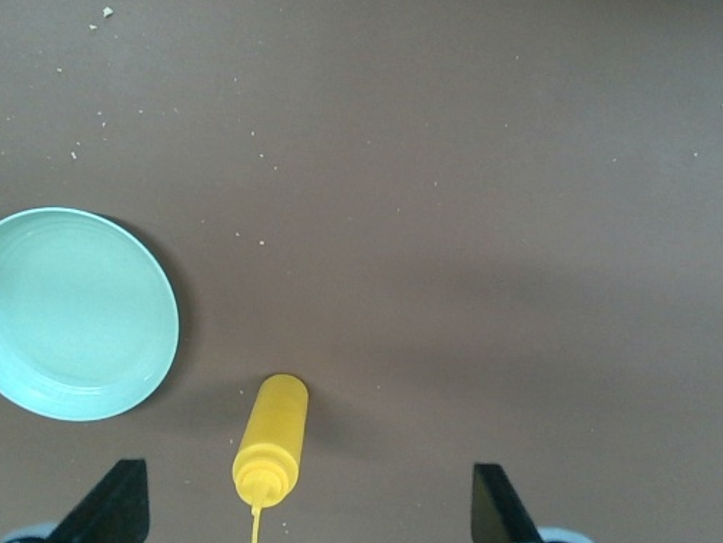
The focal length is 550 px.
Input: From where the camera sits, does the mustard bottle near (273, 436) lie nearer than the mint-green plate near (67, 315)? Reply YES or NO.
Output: YES
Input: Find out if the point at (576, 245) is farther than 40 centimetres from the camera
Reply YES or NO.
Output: YES
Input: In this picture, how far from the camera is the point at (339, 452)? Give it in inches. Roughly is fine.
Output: Looks like 22 inches.
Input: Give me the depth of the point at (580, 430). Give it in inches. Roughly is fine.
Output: Its depth is about 22 inches.
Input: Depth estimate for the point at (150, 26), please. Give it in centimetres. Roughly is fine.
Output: It's about 46 centimetres away.
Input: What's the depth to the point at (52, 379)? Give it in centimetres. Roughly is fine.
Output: Roughly 51 centimetres.
